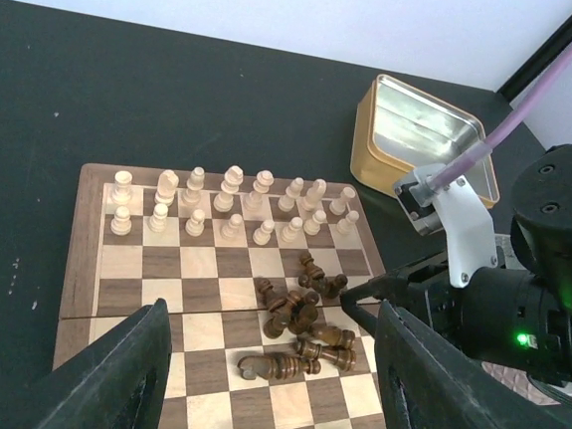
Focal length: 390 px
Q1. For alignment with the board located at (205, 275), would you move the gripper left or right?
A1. Left.

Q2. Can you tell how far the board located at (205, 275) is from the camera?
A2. 32.5 cm.

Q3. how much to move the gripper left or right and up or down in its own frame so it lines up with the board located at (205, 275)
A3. 5.9 cm left, then 13.1 cm down.

